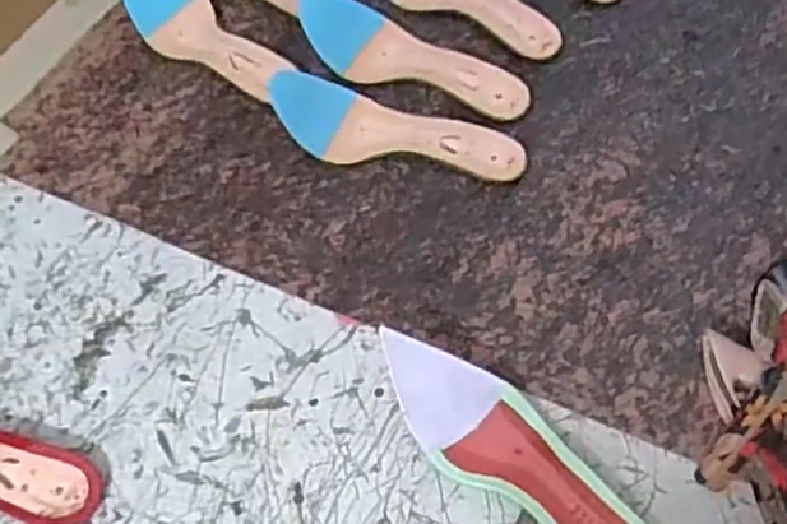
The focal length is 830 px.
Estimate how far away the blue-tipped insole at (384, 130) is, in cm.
70.8
